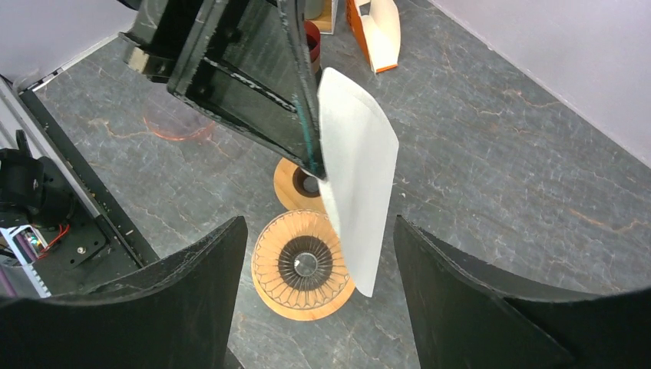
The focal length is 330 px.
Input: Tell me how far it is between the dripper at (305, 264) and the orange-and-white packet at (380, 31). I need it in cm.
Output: The distance is about 46.6 centimeters.
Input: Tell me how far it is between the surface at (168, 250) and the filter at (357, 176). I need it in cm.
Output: The distance is about 43.5 centimeters.
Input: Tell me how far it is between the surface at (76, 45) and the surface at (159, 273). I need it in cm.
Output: The distance is about 77.6 centimeters.
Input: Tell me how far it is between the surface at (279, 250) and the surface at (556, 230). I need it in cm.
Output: The distance is about 45.7 centimeters.
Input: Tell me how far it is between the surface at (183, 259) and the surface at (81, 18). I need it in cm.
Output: The distance is about 75.8 centimeters.
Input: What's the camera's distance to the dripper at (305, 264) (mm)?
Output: About 378 millimeters from the camera.
